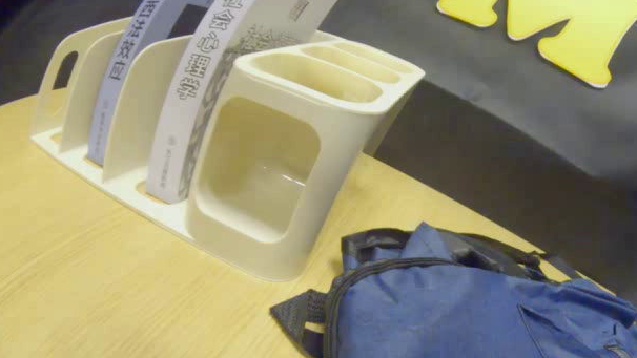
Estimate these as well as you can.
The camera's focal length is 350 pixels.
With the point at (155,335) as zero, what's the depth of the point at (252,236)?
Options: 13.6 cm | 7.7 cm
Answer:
7.7 cm
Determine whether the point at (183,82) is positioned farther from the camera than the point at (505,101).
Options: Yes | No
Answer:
No
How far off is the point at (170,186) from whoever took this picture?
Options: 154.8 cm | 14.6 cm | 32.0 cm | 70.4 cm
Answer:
32.0 cm
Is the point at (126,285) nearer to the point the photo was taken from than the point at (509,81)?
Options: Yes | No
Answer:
Yes
